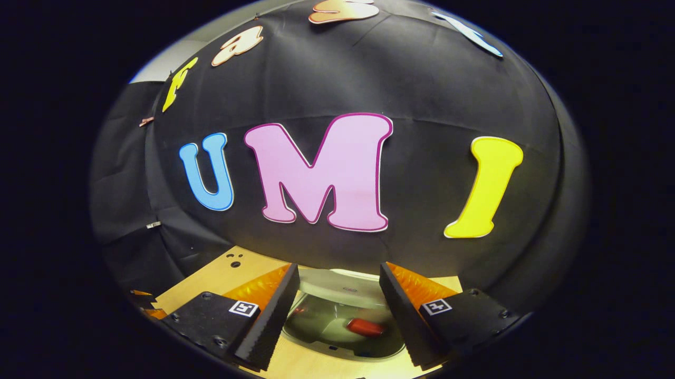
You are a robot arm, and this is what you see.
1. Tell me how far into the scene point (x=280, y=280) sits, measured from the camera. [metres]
0.107 m, roughly.
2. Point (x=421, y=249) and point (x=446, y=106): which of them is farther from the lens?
Looks like point (x=421, y=249).
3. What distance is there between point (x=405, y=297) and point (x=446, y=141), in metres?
Around 0.308 m.
